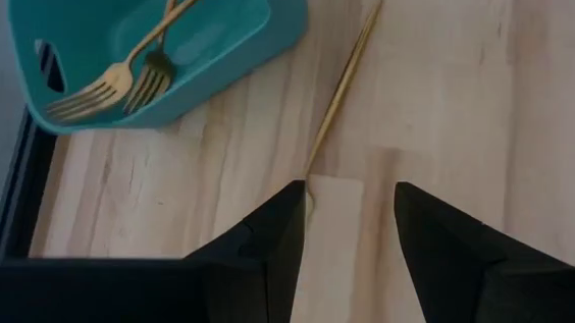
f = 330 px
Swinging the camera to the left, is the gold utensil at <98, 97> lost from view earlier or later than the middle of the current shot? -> later
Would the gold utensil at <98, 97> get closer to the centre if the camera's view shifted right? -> no
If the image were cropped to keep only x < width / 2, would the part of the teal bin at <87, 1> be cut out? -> no
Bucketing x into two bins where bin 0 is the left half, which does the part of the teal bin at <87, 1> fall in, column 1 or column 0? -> column 0
